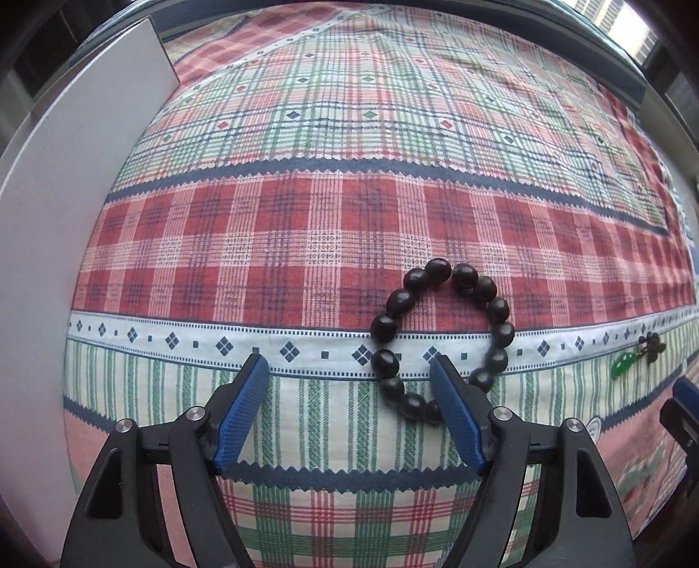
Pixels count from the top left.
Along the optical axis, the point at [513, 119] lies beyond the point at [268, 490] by 6.1 cm.
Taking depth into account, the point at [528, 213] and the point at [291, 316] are 15.1 cm apart.
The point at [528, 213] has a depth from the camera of 13.6 cm.
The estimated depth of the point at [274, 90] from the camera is 16.2 cm.
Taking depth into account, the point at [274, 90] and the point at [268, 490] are 25.9 cm apart.
